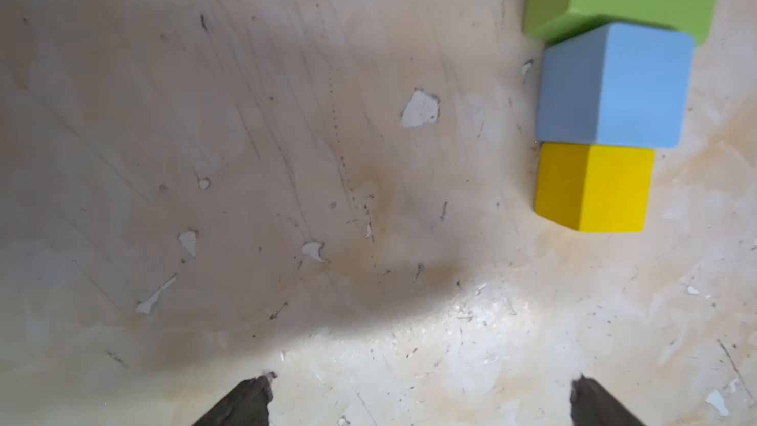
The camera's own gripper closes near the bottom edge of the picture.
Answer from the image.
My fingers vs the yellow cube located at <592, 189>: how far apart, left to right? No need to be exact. right 5 cm
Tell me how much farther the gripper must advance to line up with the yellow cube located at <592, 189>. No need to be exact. 3 cm
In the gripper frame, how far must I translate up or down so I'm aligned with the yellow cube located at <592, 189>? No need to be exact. up 5 cm
